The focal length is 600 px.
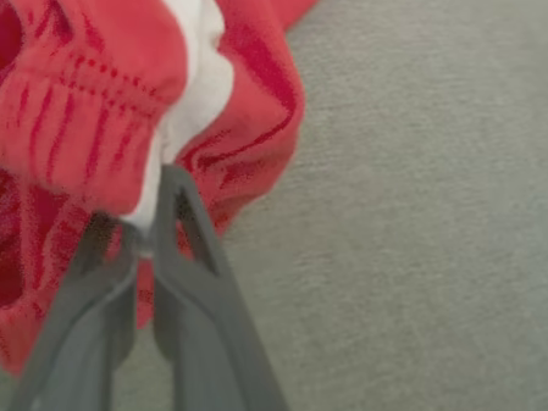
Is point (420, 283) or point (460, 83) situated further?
point (460, 83)

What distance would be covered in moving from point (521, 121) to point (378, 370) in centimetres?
14.9

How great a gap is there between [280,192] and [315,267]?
0.025m

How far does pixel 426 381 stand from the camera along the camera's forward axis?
0.170 metres

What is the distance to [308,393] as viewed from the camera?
15.1cm

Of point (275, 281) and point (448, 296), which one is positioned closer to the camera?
point (275, 281)

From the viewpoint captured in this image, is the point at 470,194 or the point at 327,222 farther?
the point at 470,194

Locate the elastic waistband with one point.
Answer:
(75, 118)

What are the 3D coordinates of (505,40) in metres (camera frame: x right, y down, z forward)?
(0.109, -0.080, 0.310)

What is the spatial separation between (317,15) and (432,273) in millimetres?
121

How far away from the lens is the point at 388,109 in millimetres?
233

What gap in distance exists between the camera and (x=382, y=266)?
0.607 feet

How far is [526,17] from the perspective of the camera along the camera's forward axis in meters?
0.341

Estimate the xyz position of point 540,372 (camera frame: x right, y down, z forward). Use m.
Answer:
(0.074, 0.047, 0.191)

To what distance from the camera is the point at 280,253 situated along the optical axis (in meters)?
0.170

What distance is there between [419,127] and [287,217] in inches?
3.14

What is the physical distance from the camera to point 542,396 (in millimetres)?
186

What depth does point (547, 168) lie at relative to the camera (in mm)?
254
